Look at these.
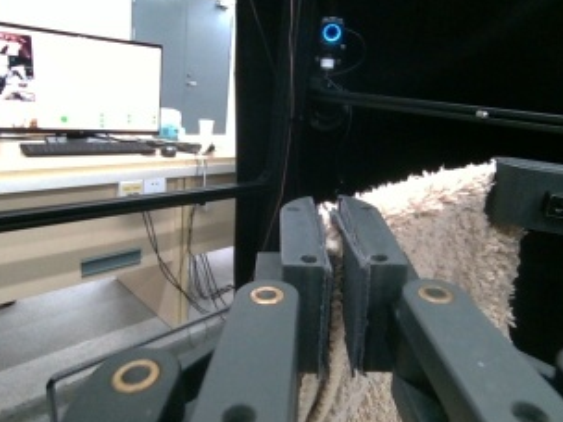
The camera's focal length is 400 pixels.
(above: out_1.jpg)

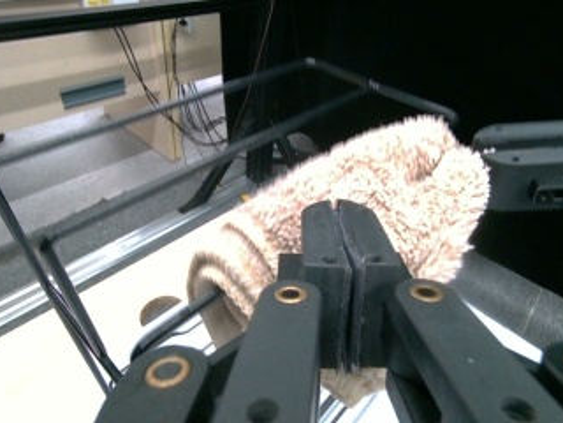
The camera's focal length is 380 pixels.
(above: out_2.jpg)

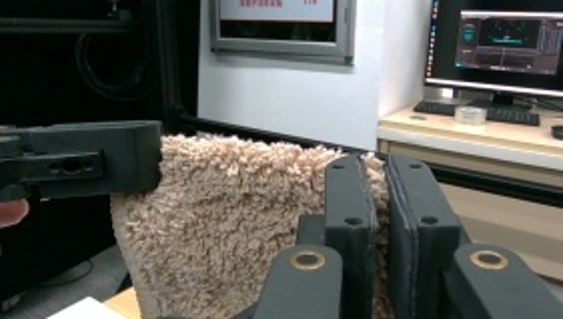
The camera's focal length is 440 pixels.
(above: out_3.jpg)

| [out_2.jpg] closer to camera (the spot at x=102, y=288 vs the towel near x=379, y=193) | The towel near x=379, y=193. |
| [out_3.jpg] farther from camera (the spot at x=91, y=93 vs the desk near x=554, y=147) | The spot at x=91, y=93. |
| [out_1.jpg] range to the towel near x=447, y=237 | 0.5 feet. |
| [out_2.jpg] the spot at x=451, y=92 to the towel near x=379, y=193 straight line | 3.7 feet. |
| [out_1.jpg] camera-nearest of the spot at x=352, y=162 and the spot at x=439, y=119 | The spot at x=439, y=119. |
